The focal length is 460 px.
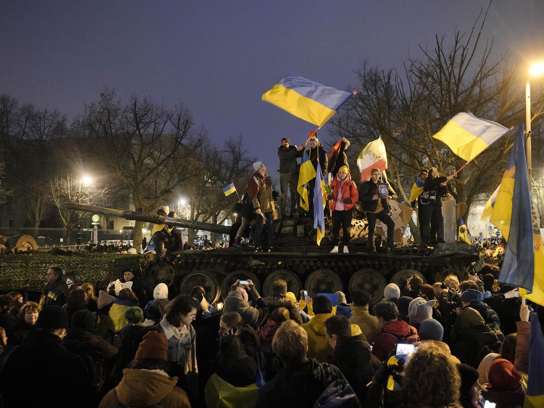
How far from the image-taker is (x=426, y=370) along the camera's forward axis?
103 inches

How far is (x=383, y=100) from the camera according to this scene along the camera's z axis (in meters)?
24.8

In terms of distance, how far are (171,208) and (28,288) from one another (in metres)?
37.8

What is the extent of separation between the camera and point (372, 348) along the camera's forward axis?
4.74 metres

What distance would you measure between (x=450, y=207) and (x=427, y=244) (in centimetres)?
275

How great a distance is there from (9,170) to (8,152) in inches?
68.1

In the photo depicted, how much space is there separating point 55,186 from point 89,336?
35814 millimetres

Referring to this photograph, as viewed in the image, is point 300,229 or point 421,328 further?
point 300,229

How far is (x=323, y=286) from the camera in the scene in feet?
43.1

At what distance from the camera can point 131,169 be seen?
106 ft

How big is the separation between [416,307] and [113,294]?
5.77 meters

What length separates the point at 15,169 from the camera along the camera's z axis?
45215 mm

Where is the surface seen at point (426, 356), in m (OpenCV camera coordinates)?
(0.91, 0.90, 2.66)

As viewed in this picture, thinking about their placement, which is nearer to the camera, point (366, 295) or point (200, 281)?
point (366, 295)

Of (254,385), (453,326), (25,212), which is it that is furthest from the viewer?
(25,212)

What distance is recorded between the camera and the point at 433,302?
236 inches

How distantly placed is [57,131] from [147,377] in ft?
159

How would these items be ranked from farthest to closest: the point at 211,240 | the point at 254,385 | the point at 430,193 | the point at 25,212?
1. the point at 25,212
2. the point at 211,240
3. the point at 430,193
4. the point at 254,385

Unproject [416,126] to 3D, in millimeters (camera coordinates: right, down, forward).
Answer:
(6551, -3499, 20532)

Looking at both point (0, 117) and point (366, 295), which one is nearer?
point (366, 295)

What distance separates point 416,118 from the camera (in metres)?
22.1

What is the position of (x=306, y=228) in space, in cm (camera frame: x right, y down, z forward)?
(99, 70, 1319)

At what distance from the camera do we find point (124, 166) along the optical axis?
32.2 metres
